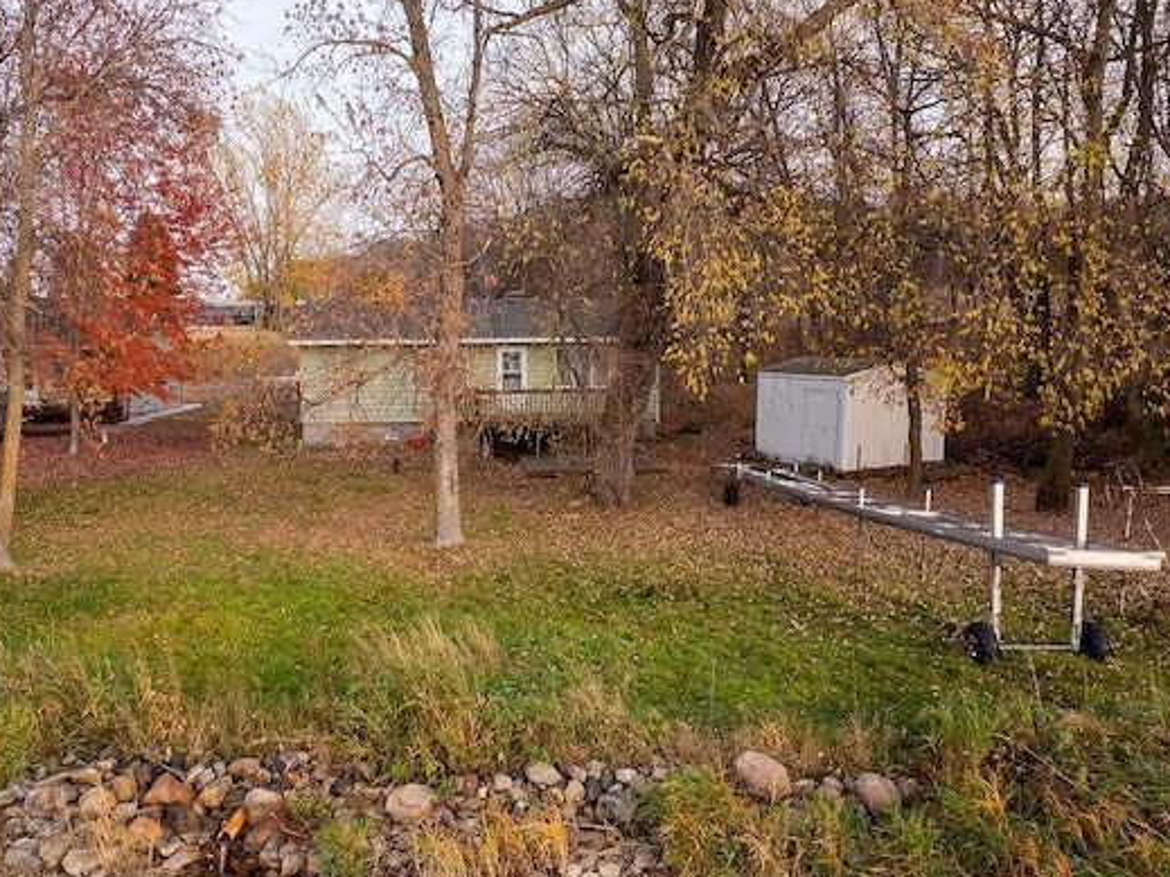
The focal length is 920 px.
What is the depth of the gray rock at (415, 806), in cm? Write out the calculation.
Edges: (384, 802), (439, 802)
True size ≈ 31.6 cm
Size in pixels = 439 - 384 = 55 px
Depth = focal length · true size / size in pixels = 920 · 31.6 / 55 = 528.6 cm
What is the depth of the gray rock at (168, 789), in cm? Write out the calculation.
Edges: (144, 794), (194, 794)
True size ≈ 29.9 cm
Size in pixels = 194 - 144 = 50 px
Depth = focal length · true size / size in pixels = 920 · 29.9 / 50 = 550.2 cm
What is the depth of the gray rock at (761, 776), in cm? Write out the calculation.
Edges: (733, 776), (790, 776)
True size ≈ 31.4 cm
Size in pixels = 790 - 733 = 57 px
Depth = focal length · true size / size in pixels = 920 · 31.4 / 57 = 506.8 cm
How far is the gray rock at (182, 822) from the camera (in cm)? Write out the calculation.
Edges: (164, 820), (205, 820)
True size ≈ 22.9 cm
Size in pixels = 205 - 164 = 41 px
Depth = focal length · true size / size in pixels = 920 · 22.9 / 41 = 513.9 cm
